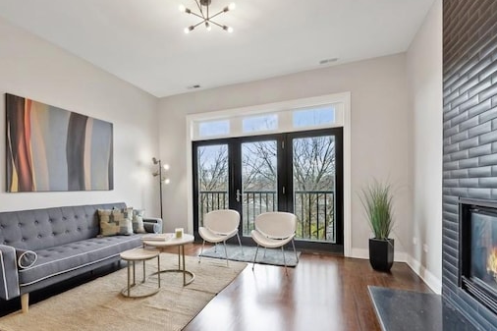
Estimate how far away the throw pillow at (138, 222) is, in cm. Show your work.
Opposite edges: (136, 209), (139, 233)
Physical size ≈ 37.7 cm
Apparent size = √((139 - 136)² + (233 - 209)²) = 24 px
Focal length ≈ 260 px
Depth = focal length · physical size / apparent size = 260 · 37.7 / 24 = 408.4 cm
